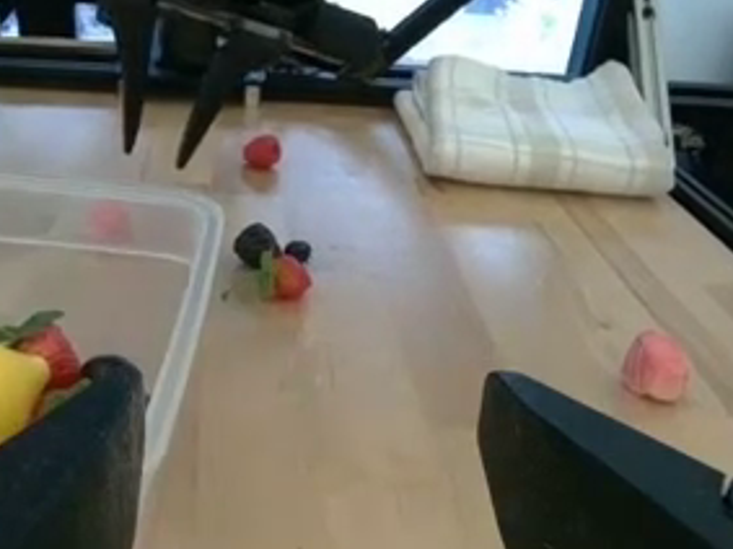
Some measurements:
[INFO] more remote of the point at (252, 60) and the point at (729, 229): the point at (729, 229)
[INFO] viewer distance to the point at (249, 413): 0.344 meters
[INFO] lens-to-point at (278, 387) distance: 0.362 meters
